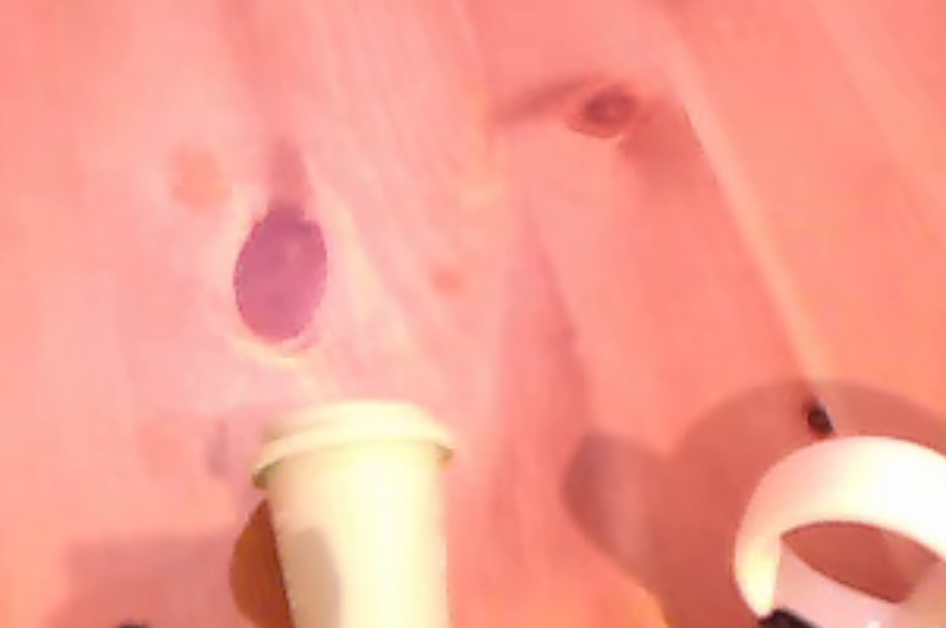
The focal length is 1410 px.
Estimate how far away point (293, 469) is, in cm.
23.9
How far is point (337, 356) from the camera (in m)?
0.282
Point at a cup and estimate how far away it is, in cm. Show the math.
Position in the image: (344, 475)
Endpoints: (278, 543), (444, 543)
Apparent size = 444 - 278 = 166 px
Actual size ≈ 2.8 cm
Distance from the camera = focal length × actual size / apparent size = 1410 × 2.8 / 166 = 23.8 cm
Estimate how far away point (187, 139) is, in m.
0.304
